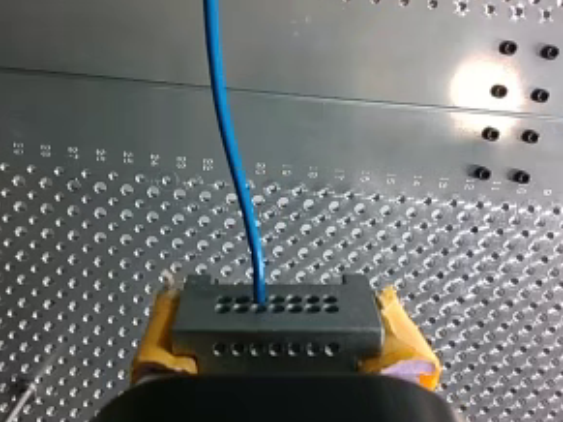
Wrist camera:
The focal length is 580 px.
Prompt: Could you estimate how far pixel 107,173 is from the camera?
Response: Approx. 44 centimeters

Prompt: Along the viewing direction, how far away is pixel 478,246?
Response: Approx. 46 centimeters

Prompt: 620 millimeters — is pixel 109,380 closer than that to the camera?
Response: Yes

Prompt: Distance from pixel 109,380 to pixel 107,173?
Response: Approx. 18 centimeters

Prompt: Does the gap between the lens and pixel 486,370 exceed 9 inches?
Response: Yes

